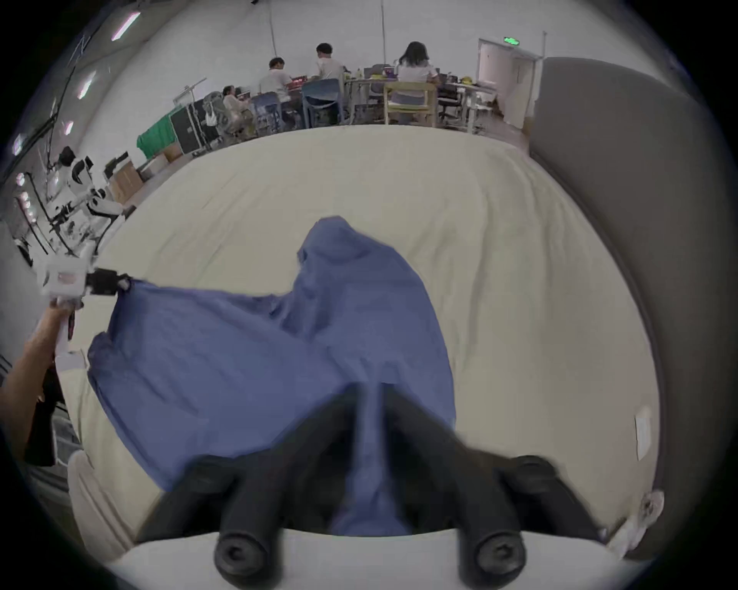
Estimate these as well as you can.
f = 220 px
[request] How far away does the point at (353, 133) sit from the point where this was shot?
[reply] 0.72 meters.
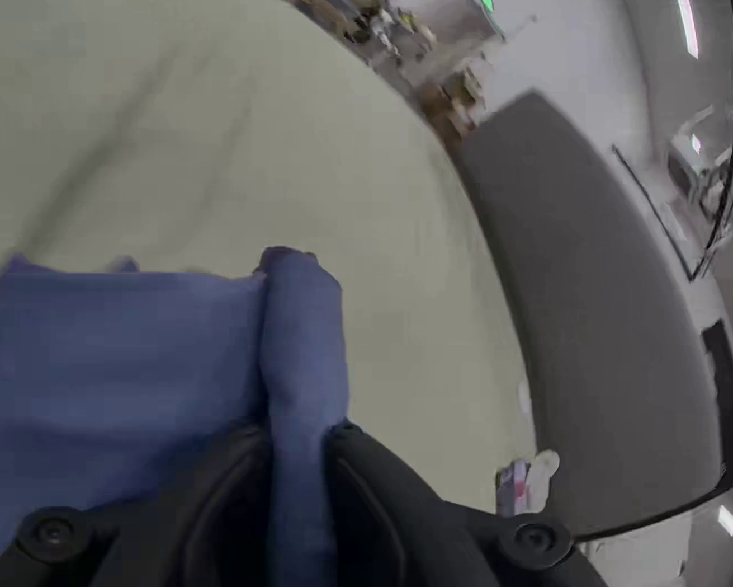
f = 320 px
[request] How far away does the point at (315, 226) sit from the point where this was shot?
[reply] 0.33 meters.
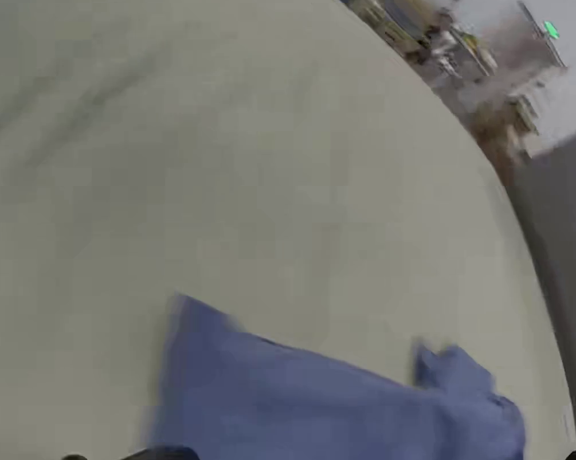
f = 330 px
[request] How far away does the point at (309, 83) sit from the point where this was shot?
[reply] 0.46 meters.
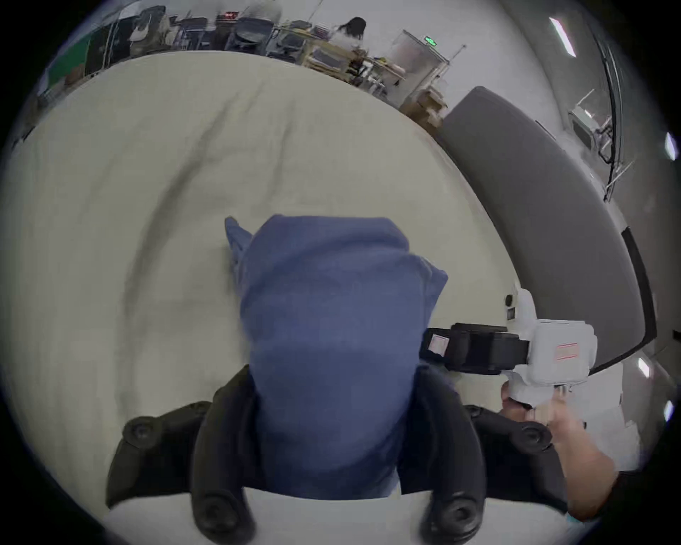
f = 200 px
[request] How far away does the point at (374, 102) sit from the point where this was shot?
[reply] 0.72 meters.
